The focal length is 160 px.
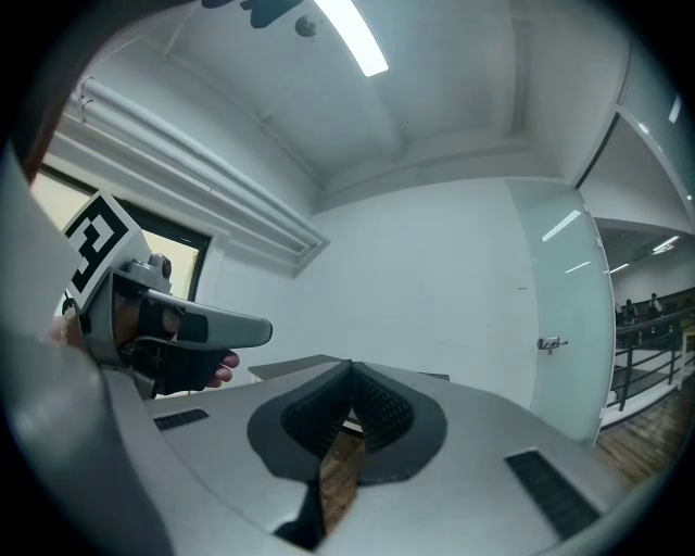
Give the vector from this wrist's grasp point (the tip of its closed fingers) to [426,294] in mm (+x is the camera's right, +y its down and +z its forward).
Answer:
(680, 66, 1265)

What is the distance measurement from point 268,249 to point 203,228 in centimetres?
76.9

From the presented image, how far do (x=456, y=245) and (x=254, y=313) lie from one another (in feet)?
7.121

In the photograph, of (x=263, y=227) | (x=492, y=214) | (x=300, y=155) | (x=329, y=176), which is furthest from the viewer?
(x=329, y=176)

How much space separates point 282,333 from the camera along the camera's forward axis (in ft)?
6.460

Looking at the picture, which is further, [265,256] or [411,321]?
[265,256]

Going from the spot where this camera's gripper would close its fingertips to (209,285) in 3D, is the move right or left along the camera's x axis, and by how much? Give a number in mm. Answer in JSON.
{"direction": "left", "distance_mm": 1297}

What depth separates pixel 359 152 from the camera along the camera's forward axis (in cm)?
222.3

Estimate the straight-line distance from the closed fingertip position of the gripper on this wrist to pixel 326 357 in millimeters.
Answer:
1614

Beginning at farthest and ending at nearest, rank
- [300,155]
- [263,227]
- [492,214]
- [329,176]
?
[329,176] > [300,155] > [263,227] > [492,214]

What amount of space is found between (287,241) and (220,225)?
842mm

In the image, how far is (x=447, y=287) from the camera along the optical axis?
1300mm

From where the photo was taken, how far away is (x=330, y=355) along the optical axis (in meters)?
1.647

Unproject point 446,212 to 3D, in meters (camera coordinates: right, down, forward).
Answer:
(0.972, -0.688, 1.444)

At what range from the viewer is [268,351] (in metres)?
1.778

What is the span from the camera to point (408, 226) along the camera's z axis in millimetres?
1602

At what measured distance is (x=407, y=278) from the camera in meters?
1.484

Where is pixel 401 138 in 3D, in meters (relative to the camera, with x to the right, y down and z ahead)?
(0.770, -2.119, 1.950)

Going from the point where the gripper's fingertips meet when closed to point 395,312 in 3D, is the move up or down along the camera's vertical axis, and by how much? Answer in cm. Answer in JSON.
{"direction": "down", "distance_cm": 22.9}

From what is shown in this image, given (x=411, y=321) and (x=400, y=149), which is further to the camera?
(x=400, y=149)

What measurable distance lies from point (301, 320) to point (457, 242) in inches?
74.01

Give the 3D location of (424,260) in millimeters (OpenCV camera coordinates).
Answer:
(693, -196, 1454)

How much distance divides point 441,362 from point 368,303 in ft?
2.735

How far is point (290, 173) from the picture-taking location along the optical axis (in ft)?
7.051

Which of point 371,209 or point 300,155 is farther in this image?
point 300,155

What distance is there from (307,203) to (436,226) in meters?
1.894

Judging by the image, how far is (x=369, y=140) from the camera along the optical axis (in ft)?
6.621
